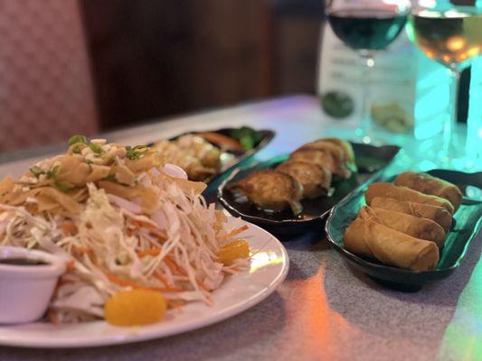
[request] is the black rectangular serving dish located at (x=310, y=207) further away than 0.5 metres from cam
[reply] Yes.
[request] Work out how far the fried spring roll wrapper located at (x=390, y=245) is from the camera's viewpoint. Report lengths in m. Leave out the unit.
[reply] 0.745
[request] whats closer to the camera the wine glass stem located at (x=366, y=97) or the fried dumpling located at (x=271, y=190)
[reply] fried dumpling
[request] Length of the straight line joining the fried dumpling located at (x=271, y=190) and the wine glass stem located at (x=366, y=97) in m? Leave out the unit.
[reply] 0.307
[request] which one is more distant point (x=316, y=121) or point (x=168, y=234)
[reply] point (x=316, y=121)
